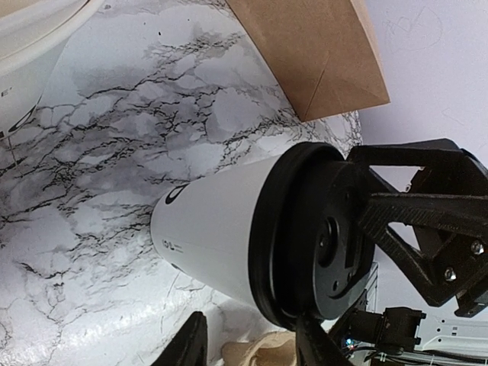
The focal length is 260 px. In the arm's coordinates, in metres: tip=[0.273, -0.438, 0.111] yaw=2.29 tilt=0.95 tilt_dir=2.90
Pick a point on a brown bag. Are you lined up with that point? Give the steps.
Brown bag: at (317, 46)
Going straight down, the gripper lands at: (140, 272)
Error right in the picture ≈ 0.149 m
Error up in the picture ≈ 0.208 m
Picture right, in the arm's axes = (cos(yaw), sin(yaw)) = (cos(2.29), sin(2.29)) = (-0.659, 0.752)
Picture up, in the arm's axes = (-sin(yaw), cos(yaw)) = (-0.752, -0.659)
Move = error right × picture right + error up × picture up = 0.149 × (-0.659, 0.752) + 0.208 × (-0.752, -0.659) = (-0.255, -0.025) m
Target = tip + move = (0.273, -0.438) + (-0.255, -0.025) = (0.018, -0.463) m
Distance to move = √((-0.255)² + (-0.025)²) = 0.256 m
Lined up (within 0.02 m)? 0.256 ≥ 0.02, so no
